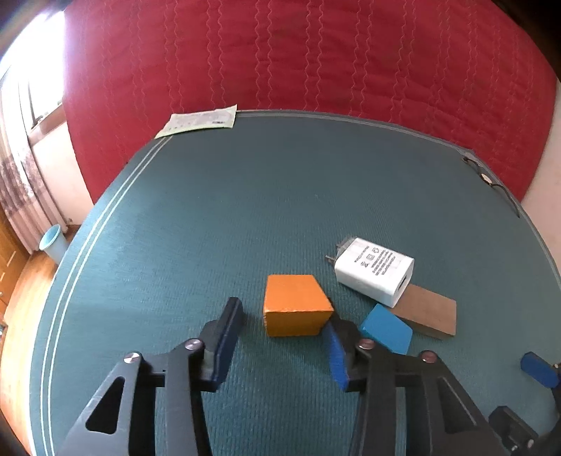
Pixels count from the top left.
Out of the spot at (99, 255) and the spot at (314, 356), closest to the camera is the spot at (314, 356).
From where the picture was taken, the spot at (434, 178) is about 25 cm away.
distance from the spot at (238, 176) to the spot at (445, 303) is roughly 22 cm
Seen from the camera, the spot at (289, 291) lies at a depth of 11 cm.
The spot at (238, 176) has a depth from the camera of 22 cm.
